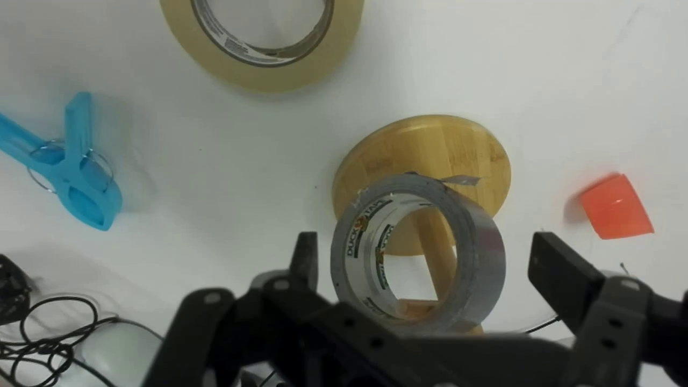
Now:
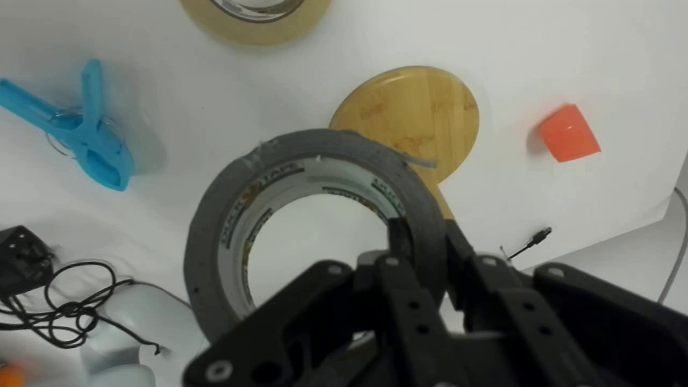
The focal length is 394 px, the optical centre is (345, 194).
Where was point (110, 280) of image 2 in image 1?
[92, 317]
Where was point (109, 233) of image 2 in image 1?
[94, 268]
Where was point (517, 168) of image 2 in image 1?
hidden
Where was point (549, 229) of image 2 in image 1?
hidden
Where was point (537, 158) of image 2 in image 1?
[576, 230]
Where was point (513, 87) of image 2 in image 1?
[553, 151]
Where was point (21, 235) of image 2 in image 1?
[1, 265]
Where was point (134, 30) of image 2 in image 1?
[128, 64]
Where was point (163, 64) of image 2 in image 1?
[159, 101]
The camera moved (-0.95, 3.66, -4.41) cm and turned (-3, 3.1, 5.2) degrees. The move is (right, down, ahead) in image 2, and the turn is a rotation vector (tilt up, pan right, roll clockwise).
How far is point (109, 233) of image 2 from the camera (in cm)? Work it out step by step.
In image 1: (94, 268)
Lens distortion: small
With the camera's turn undone = (94, 268) rotated by (3, -3.1, -5.2) degrees = (73, 273)
Shift in y = 273 - 233 = 40 px
Pixels from centre = 273 - 194 = 79 px
Depth = (focal length * move down - pixels from centre * move ahead) / shift = (394 * 3.66 - 79 * (-4.41)) / 40 = (1442.04 - (-348.39)) / 40 = 1790.43 / 40 = 44.8 cm
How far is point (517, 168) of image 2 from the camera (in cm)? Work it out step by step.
In image 1: hidden, so can't triangulate
Depth ≈ 50.0 cm
